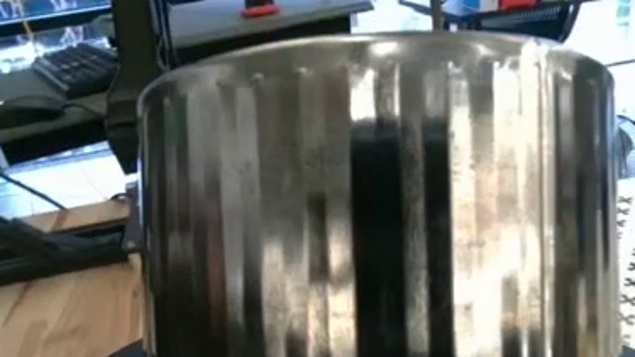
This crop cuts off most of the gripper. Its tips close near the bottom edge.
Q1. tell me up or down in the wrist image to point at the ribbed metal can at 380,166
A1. up

